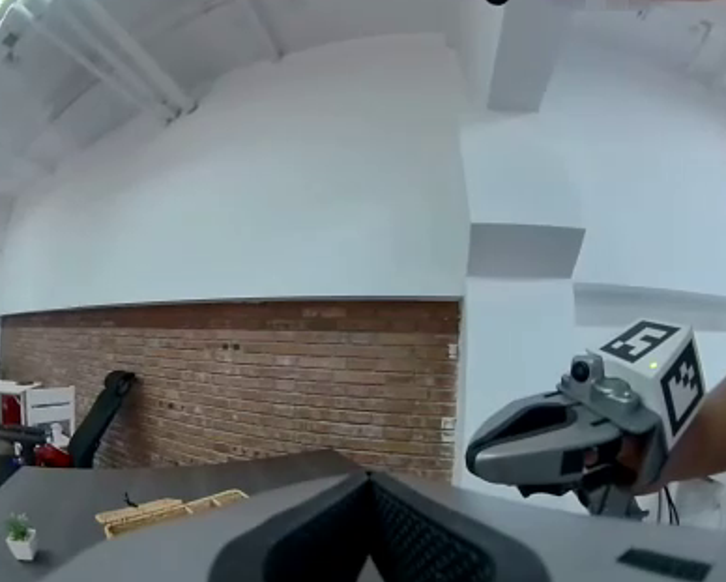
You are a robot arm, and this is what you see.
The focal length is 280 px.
the point at 311,122 depth estimate	55.7in
farther one between the point at 418,382 and the point at 191,152	the point at 191,152
camera depth of the point at 539,373	35.2in
range the point at 206,470 to the point at 311,436	19.8in
less depth (the point at 195,446 vs the point at 206,470)	the point at 206,470
depth reading for the point at 311,436	46.5in
Euclidean distance the point at 418,382 to the point at 195,446	49.6in
